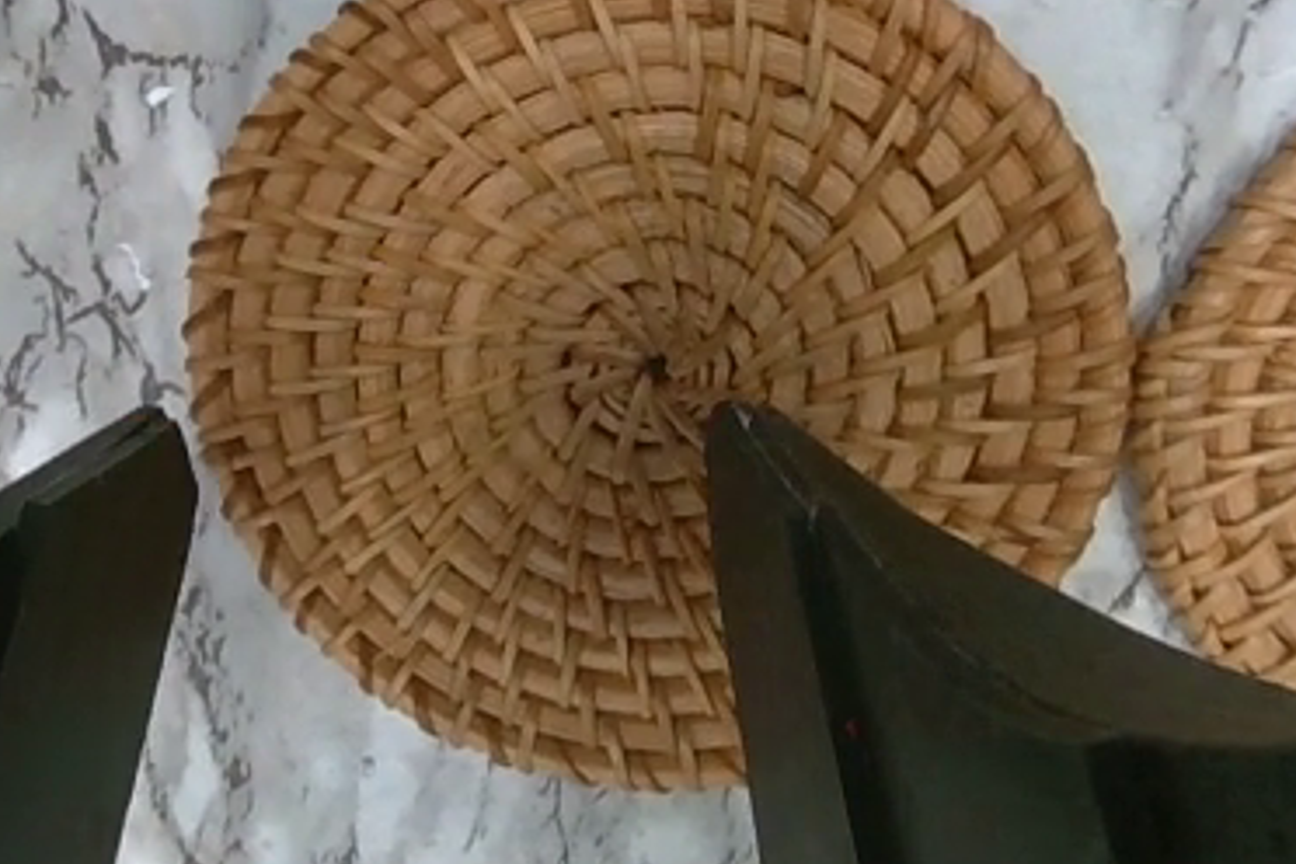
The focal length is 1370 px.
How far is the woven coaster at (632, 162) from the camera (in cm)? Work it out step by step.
Physical size ≈ 10.4 cm
Edge pixels: (263, 568), (1028, 77)
Size in the image = √((1028 − 263)² + (568 − 77)²) = 909 px
Distance = focal length × physical size ÷ size in the image = 1370 × 10.4 ÷ 909 = 15.7 cm
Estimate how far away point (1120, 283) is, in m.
0.148
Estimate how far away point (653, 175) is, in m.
0.151
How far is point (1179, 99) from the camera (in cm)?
14.7
